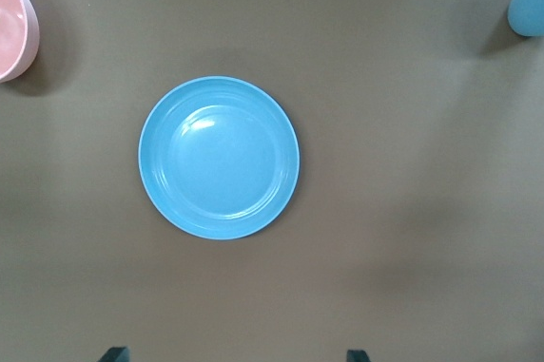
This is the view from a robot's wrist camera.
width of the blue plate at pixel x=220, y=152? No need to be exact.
It's about 199 mm across.
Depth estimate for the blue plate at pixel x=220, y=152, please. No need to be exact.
467 mm from the camera.
